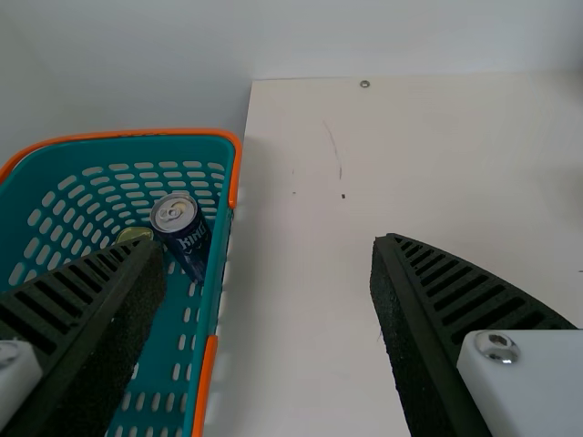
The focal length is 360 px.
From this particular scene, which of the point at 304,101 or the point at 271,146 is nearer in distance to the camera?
the point at 271,146

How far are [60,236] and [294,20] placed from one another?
1.363 feet

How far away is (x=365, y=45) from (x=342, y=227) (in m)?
0.275

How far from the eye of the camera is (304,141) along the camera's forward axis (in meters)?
0.470

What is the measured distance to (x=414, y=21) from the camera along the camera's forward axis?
0.465 metres

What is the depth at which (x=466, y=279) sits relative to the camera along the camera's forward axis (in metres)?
0.090

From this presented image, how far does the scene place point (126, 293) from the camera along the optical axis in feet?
0.296

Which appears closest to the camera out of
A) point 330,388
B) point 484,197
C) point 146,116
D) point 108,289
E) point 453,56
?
point 108,289

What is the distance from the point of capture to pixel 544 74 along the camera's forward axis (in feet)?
1.677

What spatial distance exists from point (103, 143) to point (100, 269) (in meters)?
0.410

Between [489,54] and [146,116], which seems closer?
[489,54]

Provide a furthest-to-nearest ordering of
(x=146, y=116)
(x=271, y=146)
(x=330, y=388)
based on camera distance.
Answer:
(x=146, y=116) > (x=271, y=146) > (x=330, y=388)

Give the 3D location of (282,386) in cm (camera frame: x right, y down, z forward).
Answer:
(-0.8, 15.3, 31.2)

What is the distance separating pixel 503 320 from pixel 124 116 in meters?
0.659

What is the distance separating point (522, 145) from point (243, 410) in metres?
0.441

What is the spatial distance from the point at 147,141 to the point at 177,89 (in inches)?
6.28

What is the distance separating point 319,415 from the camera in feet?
0.975

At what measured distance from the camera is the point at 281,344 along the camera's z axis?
0.331m

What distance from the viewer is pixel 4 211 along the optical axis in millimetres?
379

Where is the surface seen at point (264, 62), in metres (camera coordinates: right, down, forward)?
(-0.040, -0.222, 0.521)

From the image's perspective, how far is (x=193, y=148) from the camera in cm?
44.3

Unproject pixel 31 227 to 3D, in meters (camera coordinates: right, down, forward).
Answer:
(-0.304, 0.016, 0.411)

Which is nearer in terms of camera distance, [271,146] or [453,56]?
[271,146]
